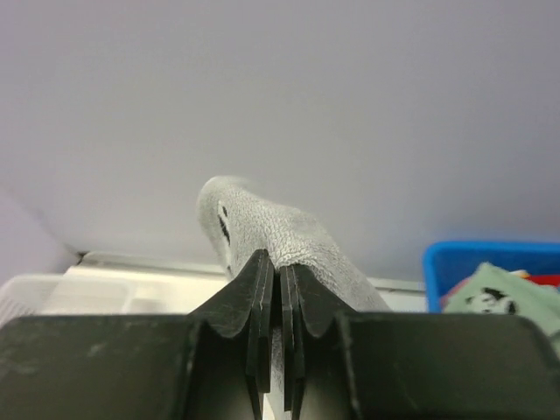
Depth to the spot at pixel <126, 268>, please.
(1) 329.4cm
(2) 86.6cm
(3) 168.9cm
2
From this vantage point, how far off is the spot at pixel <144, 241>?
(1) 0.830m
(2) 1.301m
1
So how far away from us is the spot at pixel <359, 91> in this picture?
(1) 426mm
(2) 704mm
1
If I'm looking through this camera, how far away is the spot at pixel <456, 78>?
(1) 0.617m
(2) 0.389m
2
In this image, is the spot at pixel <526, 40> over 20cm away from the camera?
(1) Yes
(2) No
1
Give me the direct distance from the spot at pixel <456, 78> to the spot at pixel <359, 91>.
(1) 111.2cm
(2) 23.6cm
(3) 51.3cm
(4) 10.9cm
4
